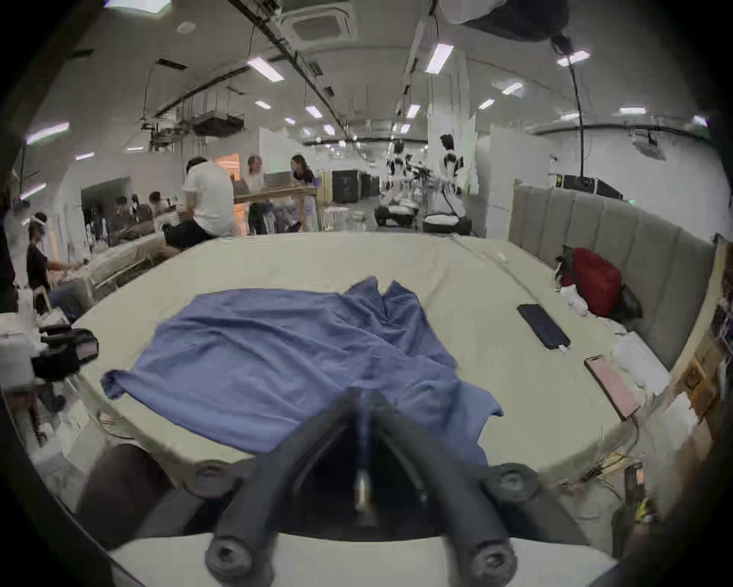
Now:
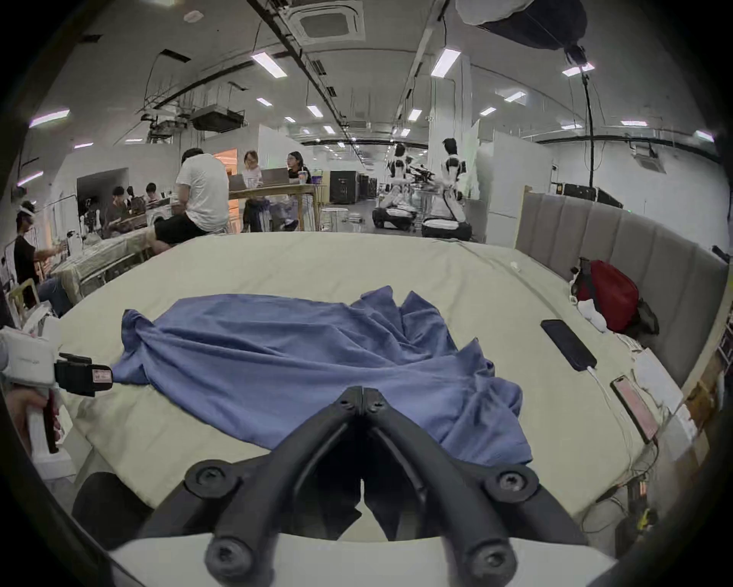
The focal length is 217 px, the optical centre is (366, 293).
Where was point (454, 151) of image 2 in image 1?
[451, 147]
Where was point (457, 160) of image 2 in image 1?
[455, 155]
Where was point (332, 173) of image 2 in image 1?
[334, 173]
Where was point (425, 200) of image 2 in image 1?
[426, 197]
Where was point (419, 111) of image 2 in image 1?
[418, 107]
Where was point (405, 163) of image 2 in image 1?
[404, 160]
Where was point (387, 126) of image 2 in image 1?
[387, 123]
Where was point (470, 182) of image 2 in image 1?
[469, 176]
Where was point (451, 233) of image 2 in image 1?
[451, 228]
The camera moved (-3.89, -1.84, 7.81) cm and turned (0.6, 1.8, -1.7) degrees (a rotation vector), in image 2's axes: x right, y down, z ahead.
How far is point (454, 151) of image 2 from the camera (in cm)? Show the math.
Match in image 1: (451, 147)
Lens distortion: too large to triangulate
Estimated depth ≈ 241.2 cm
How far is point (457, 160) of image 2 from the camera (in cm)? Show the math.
Match in image 1: (455, 155)
Lens distortion: too large to triangulate
Estimated depth ≈ 232.8 cm
